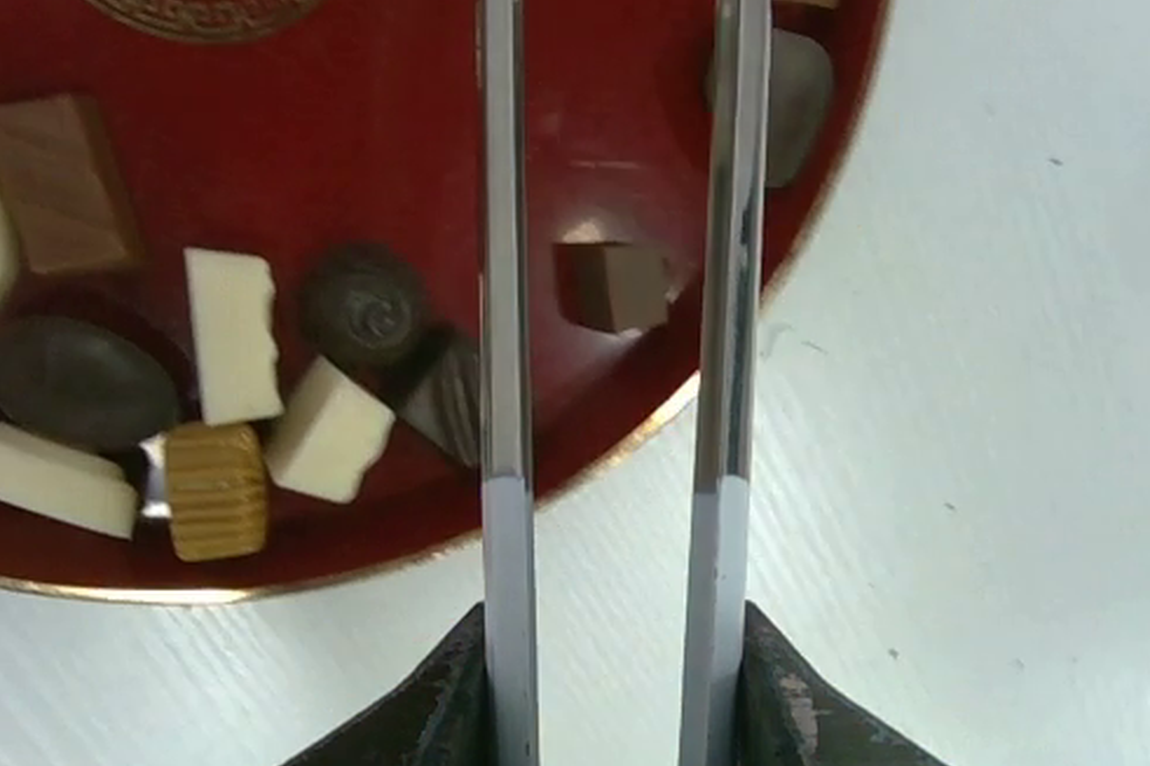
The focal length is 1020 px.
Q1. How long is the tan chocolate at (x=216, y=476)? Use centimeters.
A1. The maximum extent of the tan chocolate at (x=216, y=476) is roughly 2.8 centimeters.

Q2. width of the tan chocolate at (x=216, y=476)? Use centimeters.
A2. The span of the tan chocolate at (x=216, y=476) from edge to edge is 1.9 centimeters.

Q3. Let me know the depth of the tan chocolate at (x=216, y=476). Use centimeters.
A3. The tan chocolate at (x=216, y=476) appears at a camera distance of 21.0 centimeters.

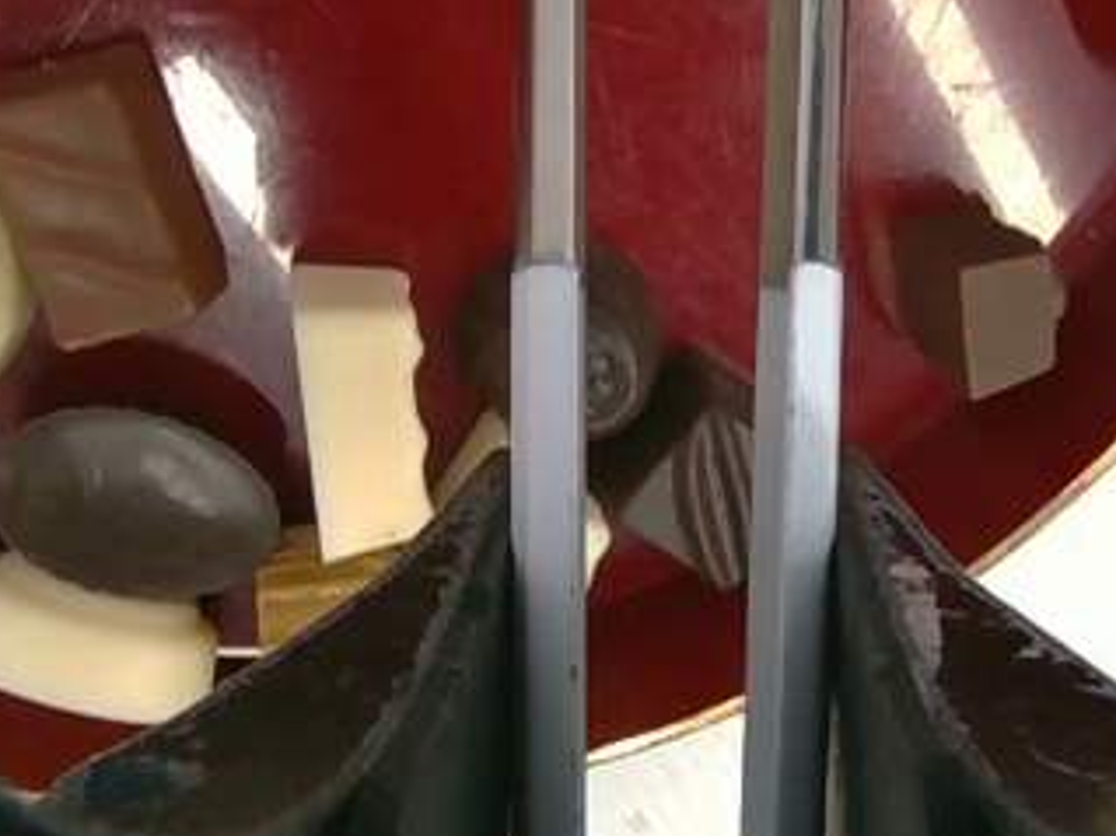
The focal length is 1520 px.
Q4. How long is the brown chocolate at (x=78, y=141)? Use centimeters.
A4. The maximum extent of the brown chocolate at (x=78, y=141) is roughly 3.4 centimeters.

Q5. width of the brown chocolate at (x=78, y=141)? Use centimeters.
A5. The span of the brown chocolate at (x=78, y=141) from edge to edge is 2.3 centimeters.

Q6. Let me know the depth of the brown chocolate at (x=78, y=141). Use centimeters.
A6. The brown chocolate at (x=78, y=141) appears at a camera distance of 18.2 centimeters.

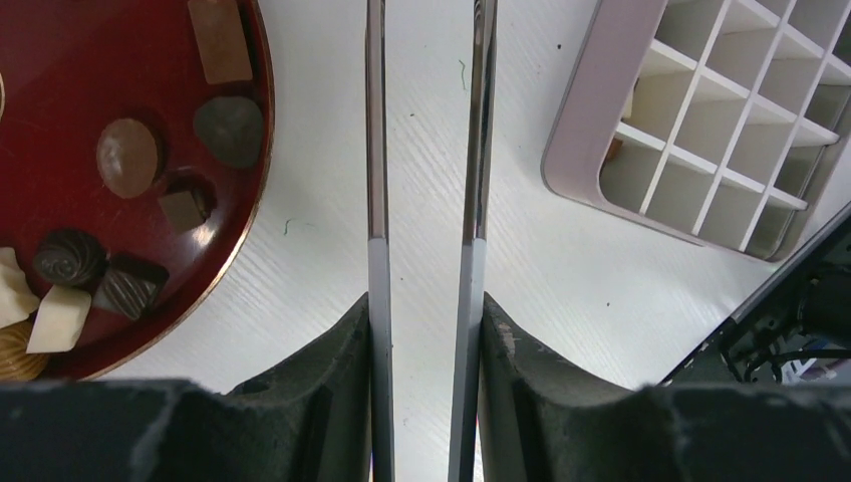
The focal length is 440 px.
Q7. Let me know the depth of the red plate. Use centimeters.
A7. The red plate appears at a camera distance of 20.1 centimeters.

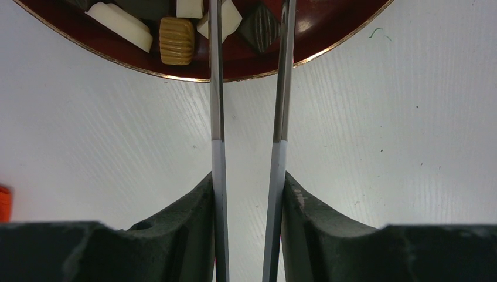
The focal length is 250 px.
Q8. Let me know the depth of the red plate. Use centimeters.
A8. The red plate appears at a camera distance of 17.5 centimeters.

